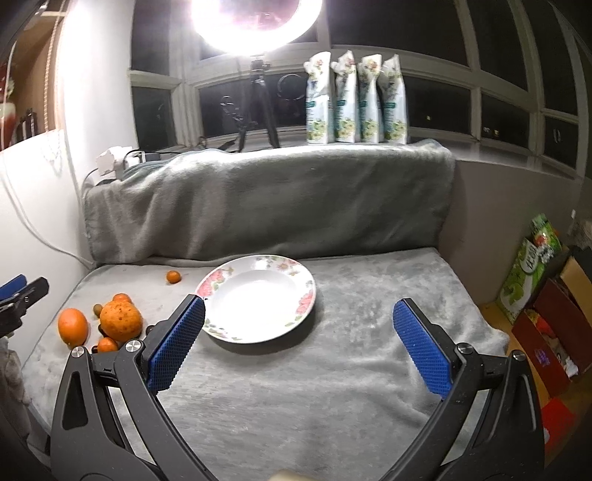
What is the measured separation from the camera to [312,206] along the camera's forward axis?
1.251 ft

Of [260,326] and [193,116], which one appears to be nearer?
[260,326]

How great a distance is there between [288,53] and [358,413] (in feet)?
3.96

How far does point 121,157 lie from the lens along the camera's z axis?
360 mm

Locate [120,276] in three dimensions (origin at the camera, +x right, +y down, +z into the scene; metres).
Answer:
(-0.404, 0.097, 0.398)

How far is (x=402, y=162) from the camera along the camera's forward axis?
1.111 ft

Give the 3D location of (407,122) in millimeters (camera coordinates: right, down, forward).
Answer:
(258, -262, 445)

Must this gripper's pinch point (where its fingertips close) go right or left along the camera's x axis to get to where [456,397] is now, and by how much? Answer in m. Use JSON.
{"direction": "right", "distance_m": 0.047}

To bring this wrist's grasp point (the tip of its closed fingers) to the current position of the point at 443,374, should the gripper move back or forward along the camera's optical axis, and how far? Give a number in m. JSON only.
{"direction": "back", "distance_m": 0.070}

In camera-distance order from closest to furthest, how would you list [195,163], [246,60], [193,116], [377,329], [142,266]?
[377,329] → [195,163] → [142,266] → [246,60] → [193,116]

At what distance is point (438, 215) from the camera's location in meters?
0.37

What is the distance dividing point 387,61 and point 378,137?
0.672 feet

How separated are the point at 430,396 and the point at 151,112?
1223 mm

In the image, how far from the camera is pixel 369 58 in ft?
1.31

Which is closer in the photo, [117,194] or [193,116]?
[117,194]

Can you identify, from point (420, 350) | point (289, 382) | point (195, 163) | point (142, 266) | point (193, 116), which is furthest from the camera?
point (193, 116)

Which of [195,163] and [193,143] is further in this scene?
[193,143]

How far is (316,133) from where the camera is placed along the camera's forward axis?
49.2cm

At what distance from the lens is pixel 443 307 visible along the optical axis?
271mm

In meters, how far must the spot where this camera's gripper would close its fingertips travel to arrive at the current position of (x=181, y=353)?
0.07

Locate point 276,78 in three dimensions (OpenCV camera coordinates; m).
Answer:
(-0.100, -0.749, 0.914)

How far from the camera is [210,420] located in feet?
0.54

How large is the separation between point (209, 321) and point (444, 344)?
0.28 m

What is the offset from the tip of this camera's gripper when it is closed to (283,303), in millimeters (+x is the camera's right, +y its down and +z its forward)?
(-22, 63, 189)

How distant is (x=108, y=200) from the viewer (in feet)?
1.25

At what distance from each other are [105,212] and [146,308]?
0.27 m

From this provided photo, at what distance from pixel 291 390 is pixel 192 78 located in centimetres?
126.4
